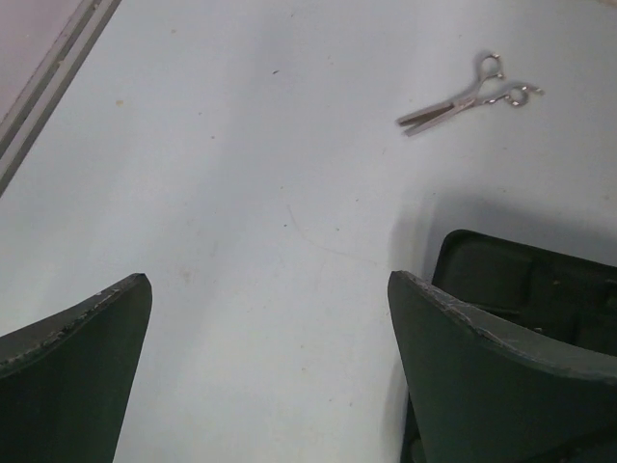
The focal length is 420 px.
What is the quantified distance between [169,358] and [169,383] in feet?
0.061

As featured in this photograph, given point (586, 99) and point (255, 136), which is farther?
point (586, 99)

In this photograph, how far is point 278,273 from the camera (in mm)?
351

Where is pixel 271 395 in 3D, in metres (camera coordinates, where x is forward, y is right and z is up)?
(0.322, -0.030, -0.129)

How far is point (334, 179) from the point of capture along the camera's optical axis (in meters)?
0.385

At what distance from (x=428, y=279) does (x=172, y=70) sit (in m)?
0.307

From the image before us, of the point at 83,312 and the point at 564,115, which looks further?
the point at 564,115

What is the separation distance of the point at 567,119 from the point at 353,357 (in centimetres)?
33.9

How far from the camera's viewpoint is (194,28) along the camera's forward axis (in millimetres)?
406

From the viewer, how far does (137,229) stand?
1.112 ft

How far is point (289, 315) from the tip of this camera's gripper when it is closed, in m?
0.201

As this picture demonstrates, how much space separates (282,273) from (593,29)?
0.463m

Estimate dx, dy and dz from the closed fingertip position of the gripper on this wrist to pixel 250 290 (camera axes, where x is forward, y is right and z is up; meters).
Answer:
(0.194, -0.034, -0.030)

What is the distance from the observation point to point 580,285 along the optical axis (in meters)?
0.358

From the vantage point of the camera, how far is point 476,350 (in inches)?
3.50

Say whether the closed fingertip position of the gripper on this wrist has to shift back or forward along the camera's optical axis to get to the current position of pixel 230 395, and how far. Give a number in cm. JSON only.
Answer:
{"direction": "forward", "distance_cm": 16.8}

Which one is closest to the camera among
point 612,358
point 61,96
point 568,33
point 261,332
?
point 612,358

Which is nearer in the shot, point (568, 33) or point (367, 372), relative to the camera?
point (367, 372)

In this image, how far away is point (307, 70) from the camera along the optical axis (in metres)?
0.414

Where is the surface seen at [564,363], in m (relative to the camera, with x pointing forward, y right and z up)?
(0.072, 0.042, -0.022)

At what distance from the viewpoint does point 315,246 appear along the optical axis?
36.4 cm

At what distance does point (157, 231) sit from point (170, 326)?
8.0 cm

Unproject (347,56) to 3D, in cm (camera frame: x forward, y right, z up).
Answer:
(42.8, 3.9, 17.9)

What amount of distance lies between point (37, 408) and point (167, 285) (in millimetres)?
265

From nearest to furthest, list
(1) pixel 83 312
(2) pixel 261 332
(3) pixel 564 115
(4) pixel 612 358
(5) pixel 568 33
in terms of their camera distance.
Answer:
(4) pixel 612 358 < (1) pixel 83 312 < (2) pixel 261 332 < (3) pixel 564 115 < (5) pixel 568 33

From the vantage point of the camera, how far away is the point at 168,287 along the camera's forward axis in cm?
33.0

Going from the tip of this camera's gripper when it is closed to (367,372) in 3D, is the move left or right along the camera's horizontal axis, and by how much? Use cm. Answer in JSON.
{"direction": "right", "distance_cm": 6.2}
